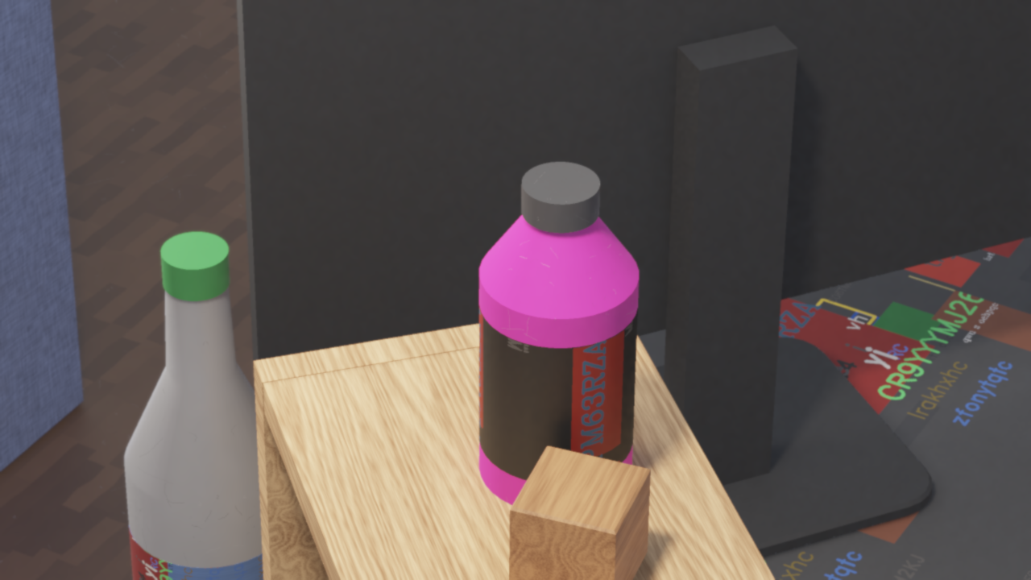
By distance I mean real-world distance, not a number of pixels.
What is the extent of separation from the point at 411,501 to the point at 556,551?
89mm

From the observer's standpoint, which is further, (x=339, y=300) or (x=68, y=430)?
(x=68, y=430)

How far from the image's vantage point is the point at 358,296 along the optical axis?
1656 mm

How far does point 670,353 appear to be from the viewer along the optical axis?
1.754 metres

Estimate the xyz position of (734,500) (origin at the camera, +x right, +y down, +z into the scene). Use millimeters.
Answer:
(119, 114, 1786)

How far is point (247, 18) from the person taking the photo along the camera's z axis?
1540mm

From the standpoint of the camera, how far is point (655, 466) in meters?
1.334

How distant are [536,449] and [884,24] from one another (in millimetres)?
494

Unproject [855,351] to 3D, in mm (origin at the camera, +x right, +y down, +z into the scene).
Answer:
(199, 36, 1918)

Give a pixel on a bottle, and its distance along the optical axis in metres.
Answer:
(556,333), 1.257 metres

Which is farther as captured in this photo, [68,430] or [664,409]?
[68,430]

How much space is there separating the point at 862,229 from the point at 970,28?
0.125 metres

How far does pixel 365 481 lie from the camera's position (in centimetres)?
132.4

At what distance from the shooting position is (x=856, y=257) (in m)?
1.784

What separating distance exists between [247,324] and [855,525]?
1.690 metres

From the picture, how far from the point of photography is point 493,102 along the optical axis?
1.626 m

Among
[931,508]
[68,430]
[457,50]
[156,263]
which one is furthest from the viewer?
[156,263]

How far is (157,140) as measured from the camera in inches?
145.31

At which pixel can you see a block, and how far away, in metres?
(580, 519), 1.237 metres
